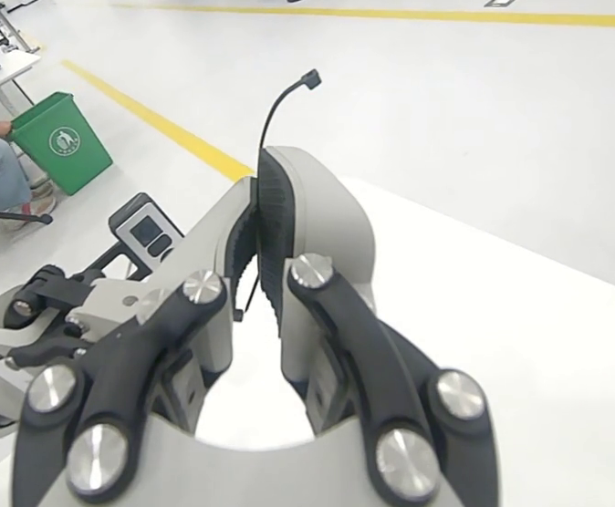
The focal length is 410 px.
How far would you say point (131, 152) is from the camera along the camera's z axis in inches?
87.41

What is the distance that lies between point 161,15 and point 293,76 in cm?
293.2

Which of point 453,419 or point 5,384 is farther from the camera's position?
point 5,384

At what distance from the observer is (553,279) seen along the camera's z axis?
409 mm

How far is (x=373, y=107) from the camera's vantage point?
1.827m

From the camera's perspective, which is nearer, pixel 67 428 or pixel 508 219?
pixel 67 428

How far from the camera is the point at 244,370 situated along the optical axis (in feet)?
1.438

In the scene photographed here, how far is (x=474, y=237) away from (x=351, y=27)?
2430 mm

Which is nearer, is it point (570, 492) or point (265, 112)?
point (570, 492)

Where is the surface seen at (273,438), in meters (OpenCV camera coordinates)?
(-0.034, 0.155, 0.392)

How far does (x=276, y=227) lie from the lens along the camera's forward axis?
0.108 m

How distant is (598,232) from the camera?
46.76 inches

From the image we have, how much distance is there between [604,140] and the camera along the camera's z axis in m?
1.354

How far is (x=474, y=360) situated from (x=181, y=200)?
1625mm

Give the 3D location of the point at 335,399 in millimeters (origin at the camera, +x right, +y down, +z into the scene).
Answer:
(4, 26, 85)

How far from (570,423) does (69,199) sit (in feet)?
7.672

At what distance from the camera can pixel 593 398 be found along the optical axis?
0.350 metres
